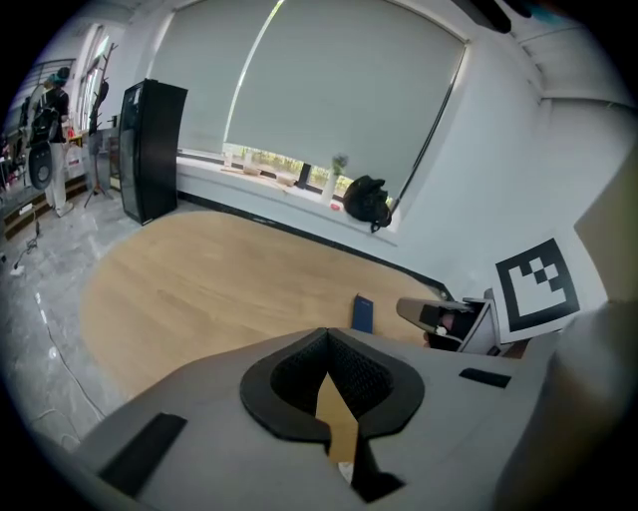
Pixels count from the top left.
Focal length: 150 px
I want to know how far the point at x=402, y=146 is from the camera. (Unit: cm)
I'd estimate 102.1 centimetres.
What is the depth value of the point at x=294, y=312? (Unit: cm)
The depth is 26.1 centimetres.
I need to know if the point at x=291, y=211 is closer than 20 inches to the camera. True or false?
false
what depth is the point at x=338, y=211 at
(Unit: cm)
Close to 117.5 centimetres.
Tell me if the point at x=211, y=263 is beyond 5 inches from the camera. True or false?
true
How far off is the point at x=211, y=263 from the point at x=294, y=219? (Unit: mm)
I'd say 1024 millimetres.
